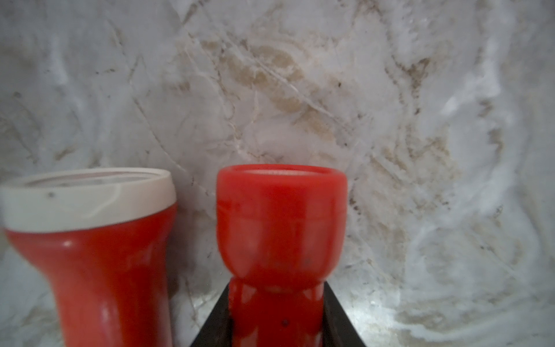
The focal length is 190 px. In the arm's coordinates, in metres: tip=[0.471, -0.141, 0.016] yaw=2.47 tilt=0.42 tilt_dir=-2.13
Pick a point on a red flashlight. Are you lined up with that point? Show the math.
Red flashlight: at (87, 222)
Spot straight below the gripper: (274, 286)
Error right in the image ≈ -0.052 m
Error up in the image ≈ 0.042 m
Image right, in the arm's axes = (cos(yaw), sin(yaw)) = (cos(2.47), sin(2.47)) = (-0.783, 0.622)
Image up, in the arm's axes = (-sin(yaw), cos(yaw)) = (-0.622, -0.783)
Move = error right × image right + error up × image up = -0.052 × (-0.783, 0.622) + 0.042 × (-0.622, -0.783) = (0.015, -0.065) m
Goal = tip + move = (0.471, -0.141) + (0.015, -0.065) = (0.486, -0.206) m
Distance to move = √(0.015² + (-0.065)²) = 0.067 m
Lined up (within 0.02 m)? 0.067 ≥ 0.02, so no
